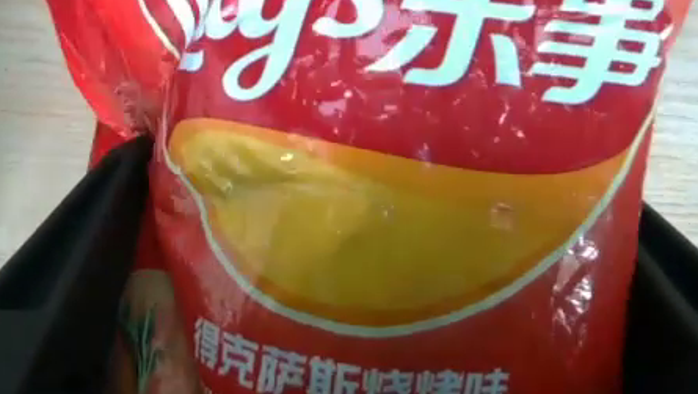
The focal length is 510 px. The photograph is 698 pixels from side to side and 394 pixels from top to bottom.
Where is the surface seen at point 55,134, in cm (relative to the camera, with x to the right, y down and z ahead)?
(-8.6, -1.8, 14.6)

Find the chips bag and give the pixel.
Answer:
(405,132)

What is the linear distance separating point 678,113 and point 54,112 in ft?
0.61

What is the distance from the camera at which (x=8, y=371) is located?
6.3 cm

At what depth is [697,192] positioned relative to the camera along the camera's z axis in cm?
16.3

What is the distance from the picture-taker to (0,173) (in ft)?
0.47

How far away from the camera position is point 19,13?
145 mm

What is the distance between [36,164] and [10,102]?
0.79 inches

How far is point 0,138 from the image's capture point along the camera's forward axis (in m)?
0.14

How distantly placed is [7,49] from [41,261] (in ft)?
0.32

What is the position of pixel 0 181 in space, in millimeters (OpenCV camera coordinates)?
(-102, -4, 144)

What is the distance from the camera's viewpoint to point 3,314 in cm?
7.1

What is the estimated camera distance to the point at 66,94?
0.15 m

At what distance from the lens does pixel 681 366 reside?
3.10 inches
